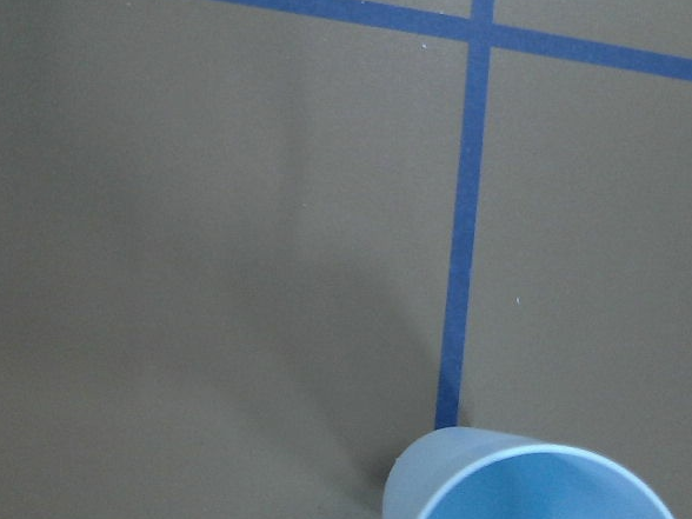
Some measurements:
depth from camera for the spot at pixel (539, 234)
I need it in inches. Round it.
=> ~9 in
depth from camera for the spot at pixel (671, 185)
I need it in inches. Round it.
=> ~10 in
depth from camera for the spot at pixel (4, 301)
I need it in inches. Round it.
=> ~8 in
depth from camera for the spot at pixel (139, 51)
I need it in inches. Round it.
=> ~8 in
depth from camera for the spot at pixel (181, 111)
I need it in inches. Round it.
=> ~8 in
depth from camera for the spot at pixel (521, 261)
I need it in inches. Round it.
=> ~9 in
